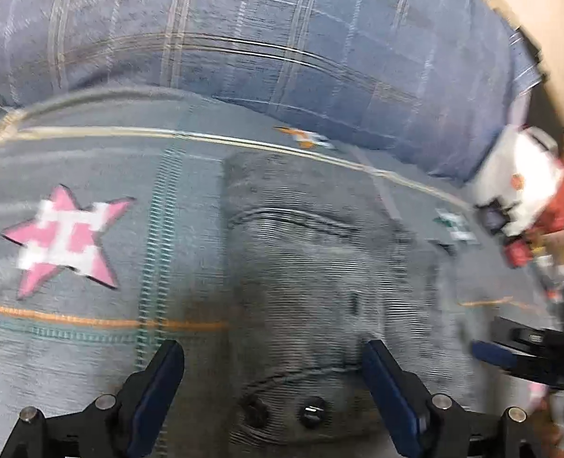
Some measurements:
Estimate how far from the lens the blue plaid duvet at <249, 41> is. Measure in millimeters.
342 mm.
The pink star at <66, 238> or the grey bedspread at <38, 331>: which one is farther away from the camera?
The pink star.
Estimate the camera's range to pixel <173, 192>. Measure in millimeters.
235 mm.
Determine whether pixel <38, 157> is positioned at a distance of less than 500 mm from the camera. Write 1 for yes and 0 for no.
1
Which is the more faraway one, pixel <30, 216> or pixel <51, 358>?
Pixel <30, 216>.
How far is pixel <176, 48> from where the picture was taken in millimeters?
317 mm.
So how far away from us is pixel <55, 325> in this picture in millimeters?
132 mm.
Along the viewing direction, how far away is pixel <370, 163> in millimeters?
425 mm.
